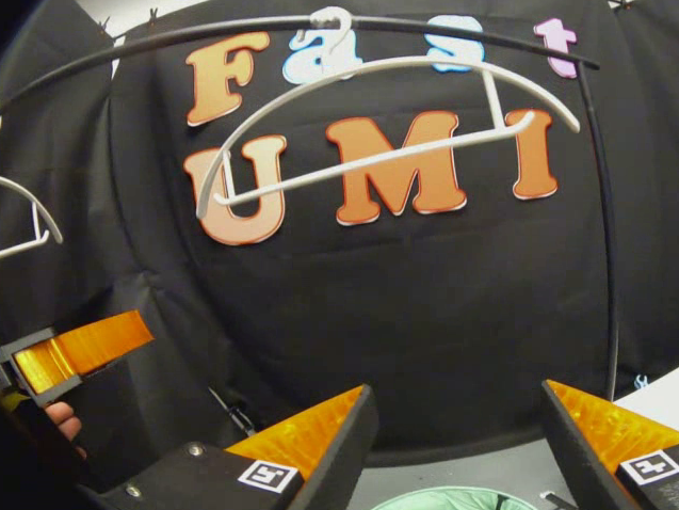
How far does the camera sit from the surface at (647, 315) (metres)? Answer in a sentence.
The camera sees the surface at (647, 315) at a depth of 0.933 metres.
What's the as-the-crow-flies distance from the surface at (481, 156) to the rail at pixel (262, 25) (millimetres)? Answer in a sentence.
The rail at pixel (262, 25) lies at a distance from the surface at (481, 156) of about 816 millimetres.
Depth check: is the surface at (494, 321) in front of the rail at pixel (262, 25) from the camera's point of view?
no
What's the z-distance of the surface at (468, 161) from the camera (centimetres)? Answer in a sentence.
The camera sees the surface at (468, 161) at a depth of 91.2 centimetres.
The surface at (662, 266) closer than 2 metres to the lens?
yes
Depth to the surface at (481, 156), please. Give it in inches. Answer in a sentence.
From the viewpoint of this photo, the surface at (481, 156) is 35.8 inches away.
